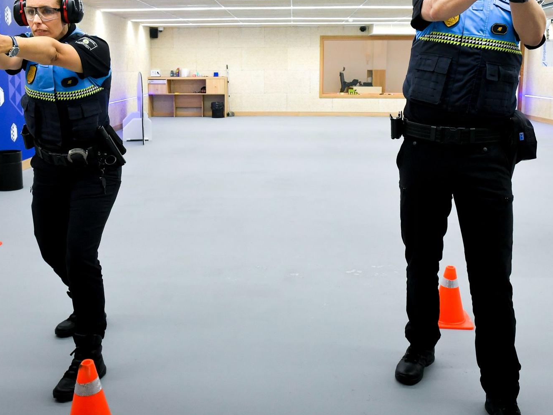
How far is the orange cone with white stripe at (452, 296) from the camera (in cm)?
271.3
